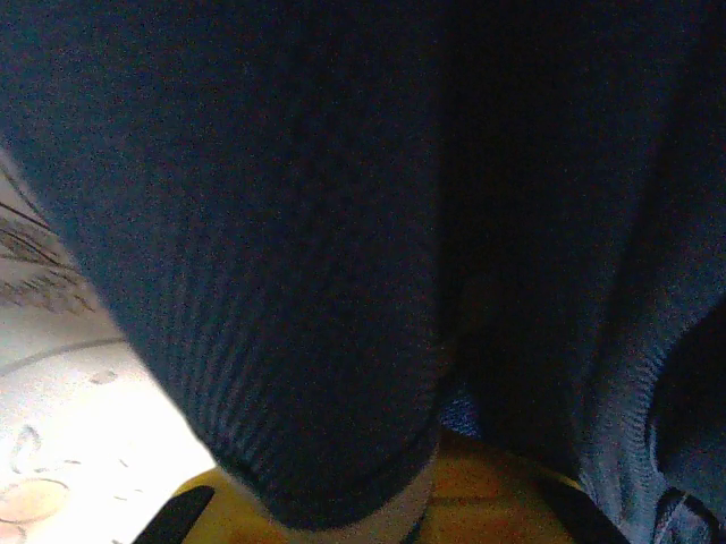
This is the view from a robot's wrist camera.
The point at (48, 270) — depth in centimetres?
7.7 centimeters
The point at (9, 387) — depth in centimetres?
8.0 centimeters
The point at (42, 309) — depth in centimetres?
7.9 centimeters
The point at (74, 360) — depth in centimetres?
8.5 centimeters
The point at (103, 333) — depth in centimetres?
8.7 centimeters
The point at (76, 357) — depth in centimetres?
8.5 centimeters
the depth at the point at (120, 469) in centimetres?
10.0 centimeters
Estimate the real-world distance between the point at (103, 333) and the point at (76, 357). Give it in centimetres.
0.6 centimeters
